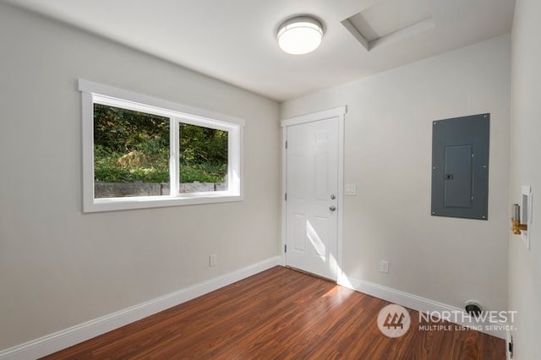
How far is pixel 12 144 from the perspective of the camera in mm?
1615

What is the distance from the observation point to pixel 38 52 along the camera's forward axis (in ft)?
5.59

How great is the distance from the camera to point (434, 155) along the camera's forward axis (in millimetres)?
2215

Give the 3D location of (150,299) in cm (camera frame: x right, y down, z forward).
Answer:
(-113, 112, 226)

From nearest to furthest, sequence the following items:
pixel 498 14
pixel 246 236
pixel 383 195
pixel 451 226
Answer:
pixel 498 14
pixel 451 226
pixel 383 195
pixel 246 236

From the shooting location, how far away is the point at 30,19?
1.67 metres

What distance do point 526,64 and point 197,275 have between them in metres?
2.92

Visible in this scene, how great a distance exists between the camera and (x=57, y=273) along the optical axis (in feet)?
5.84

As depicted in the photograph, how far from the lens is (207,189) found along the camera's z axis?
2.90 m

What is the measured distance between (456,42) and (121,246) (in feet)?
10.9

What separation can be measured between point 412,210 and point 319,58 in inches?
67.2

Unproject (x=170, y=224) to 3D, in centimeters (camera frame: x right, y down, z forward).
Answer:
(-100, 44, 241)

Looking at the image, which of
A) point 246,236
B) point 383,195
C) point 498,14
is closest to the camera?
point 498,14

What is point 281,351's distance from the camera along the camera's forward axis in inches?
70.2

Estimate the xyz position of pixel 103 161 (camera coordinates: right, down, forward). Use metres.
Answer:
(-1.45, -0.16, 2.10)

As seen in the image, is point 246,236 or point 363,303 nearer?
point 363,303

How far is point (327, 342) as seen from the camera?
1884mm

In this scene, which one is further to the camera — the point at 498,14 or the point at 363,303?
the point at 363,303

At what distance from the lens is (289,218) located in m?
3.47

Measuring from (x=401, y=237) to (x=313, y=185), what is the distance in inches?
46.4

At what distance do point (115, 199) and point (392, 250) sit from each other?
107 inches

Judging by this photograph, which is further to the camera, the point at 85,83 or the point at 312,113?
the point at 312,113

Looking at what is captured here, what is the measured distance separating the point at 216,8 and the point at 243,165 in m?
1.75
